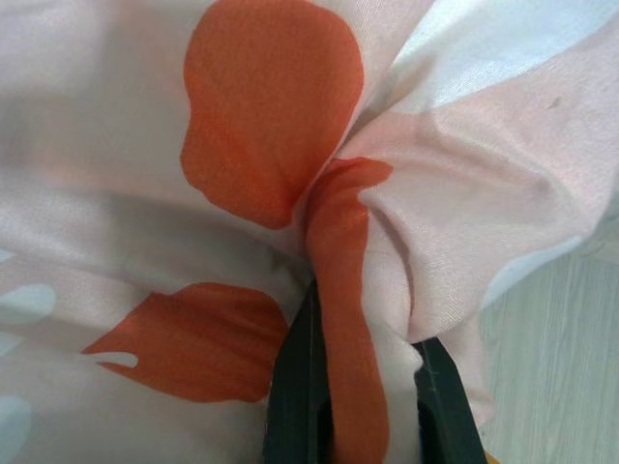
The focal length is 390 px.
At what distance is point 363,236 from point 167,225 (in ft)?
0.137

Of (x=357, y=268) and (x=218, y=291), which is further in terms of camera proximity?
(x=218, y=291)

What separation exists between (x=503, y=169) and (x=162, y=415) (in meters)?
0.089

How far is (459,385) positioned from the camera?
2.55 inches

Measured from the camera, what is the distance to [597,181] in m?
0.083

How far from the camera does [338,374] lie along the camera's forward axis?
0.062 m

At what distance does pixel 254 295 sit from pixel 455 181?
0.166ft

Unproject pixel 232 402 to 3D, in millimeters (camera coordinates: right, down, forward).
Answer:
(-18, 40, 89)

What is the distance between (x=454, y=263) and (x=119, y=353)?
0.243 ft

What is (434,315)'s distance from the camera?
66mm

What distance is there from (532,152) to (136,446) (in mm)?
103

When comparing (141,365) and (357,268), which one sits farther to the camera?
(141,365)

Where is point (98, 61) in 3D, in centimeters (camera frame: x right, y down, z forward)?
(-3.6, -2.8, 6.6)

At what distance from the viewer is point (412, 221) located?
0.066 m

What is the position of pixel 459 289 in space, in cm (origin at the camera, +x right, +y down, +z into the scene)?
(2.5, 1.0, 6.6)

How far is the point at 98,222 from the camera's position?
0.263 ft

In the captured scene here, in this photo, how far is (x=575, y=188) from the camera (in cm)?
8.2

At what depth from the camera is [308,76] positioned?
2.68 inches

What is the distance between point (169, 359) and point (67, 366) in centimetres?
2.2

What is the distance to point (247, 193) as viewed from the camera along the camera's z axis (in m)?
0.077
